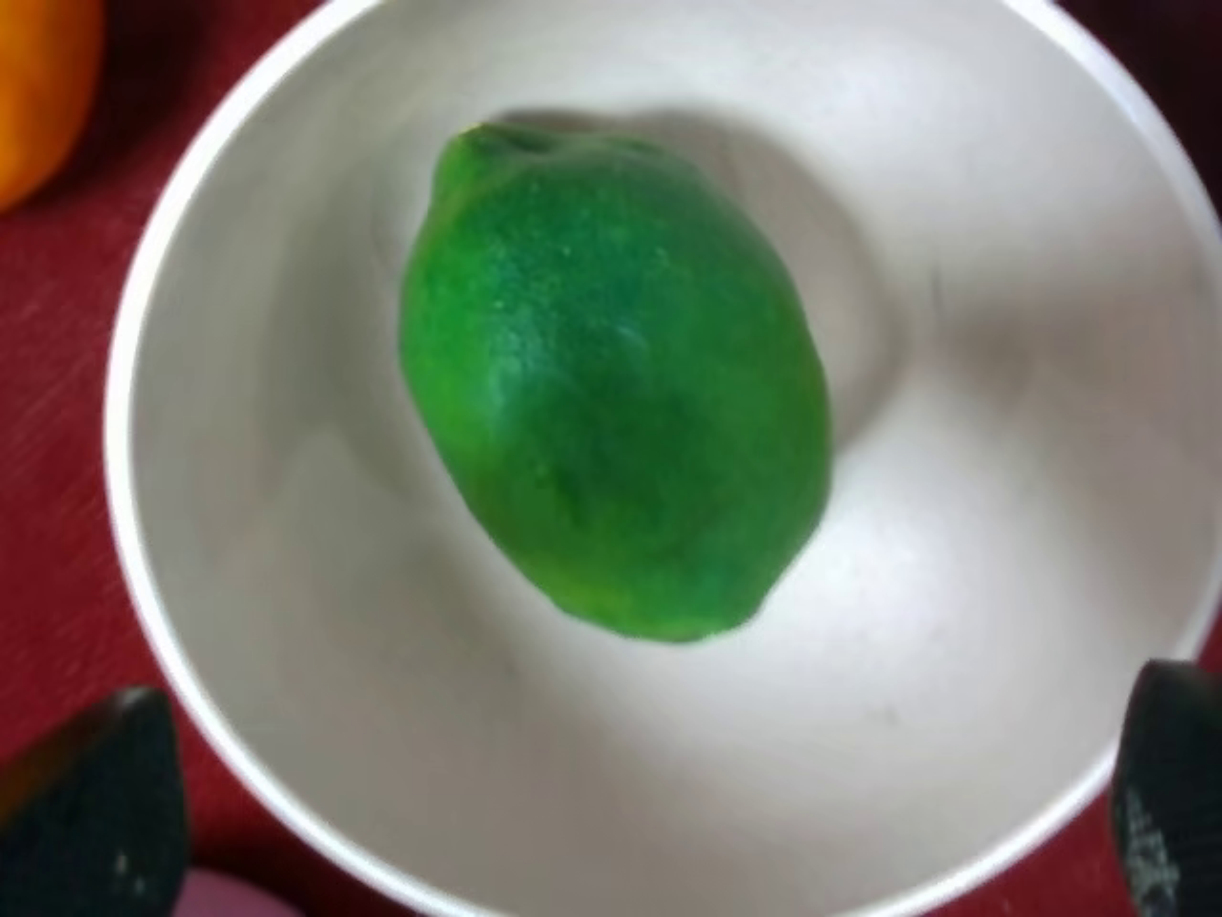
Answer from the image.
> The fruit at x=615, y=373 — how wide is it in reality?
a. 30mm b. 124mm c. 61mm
c
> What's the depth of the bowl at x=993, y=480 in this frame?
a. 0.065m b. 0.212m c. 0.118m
b
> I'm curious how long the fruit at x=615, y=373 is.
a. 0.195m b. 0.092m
b
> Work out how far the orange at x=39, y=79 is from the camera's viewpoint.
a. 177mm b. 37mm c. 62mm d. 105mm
a
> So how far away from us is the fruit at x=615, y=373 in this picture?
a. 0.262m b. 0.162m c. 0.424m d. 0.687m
b
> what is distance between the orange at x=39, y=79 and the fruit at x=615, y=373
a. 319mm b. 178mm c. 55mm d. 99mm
d
